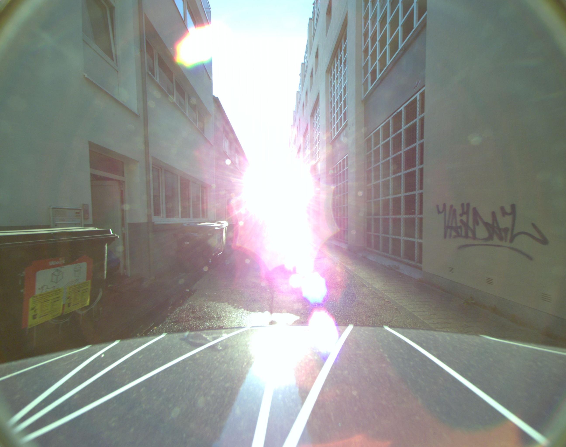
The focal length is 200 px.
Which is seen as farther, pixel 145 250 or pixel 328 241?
pixel 328 241

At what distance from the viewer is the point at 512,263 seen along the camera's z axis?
2640 millimetres

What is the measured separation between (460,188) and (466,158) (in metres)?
0.49

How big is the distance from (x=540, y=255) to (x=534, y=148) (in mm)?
1279

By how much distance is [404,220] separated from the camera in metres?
5.36

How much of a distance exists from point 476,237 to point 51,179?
6.24 m

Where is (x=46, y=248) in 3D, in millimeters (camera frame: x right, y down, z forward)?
(-2952, 284, 2465)

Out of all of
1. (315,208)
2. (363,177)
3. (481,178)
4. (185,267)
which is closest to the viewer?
(481,178)

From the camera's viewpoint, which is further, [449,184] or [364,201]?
[364,201]

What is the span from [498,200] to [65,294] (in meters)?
5.48

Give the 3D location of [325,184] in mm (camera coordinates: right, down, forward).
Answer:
(2549, -2565, 12371)

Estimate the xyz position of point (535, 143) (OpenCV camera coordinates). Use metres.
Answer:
(3.01, -0.99, 2.38)

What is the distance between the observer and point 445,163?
3.64 meters

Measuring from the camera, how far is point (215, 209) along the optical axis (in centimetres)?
967

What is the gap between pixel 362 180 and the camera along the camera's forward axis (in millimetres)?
7708

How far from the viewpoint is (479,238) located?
3.06 meters

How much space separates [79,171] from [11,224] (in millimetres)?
1125

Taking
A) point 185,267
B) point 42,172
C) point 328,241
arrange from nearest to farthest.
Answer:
point 42,172 → point 185,267 → point 328,241

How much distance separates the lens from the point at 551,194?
227cm

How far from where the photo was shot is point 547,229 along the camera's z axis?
2290 millimetres

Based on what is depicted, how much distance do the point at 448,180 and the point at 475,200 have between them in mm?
617

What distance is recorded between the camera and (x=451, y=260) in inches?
140

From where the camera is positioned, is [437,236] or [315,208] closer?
[437,236]
